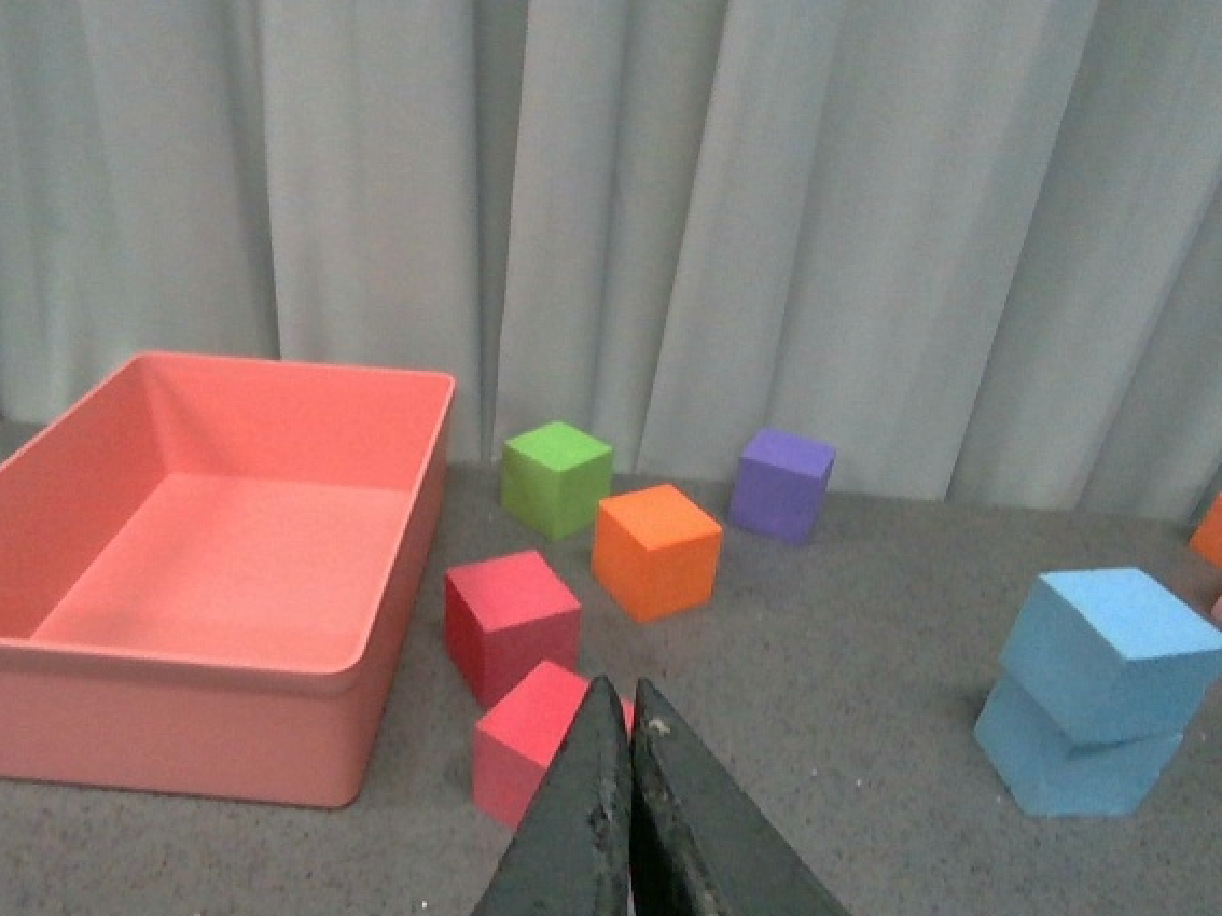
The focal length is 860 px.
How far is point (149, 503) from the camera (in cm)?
65.3
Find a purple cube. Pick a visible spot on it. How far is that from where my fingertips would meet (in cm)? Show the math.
Where the fingertips would meet: at (617, 686), depth ≈ 10.2 cm
Purple cube: at (783, 468), depth ≈ 63.8 cm
Forward = object depth − fingertip depth = 63.8 − 10.2 = 53.6 cm
Right of the fingertips ≈ 17.7 cm
Down from the fingertips ≈ -6.4 cm
Distance = √(forward² + right² + down²) = √(53.6² + 17.7² + (-6.4)²) = 56.8 cm
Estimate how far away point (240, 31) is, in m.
0.60
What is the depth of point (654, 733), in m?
0.09
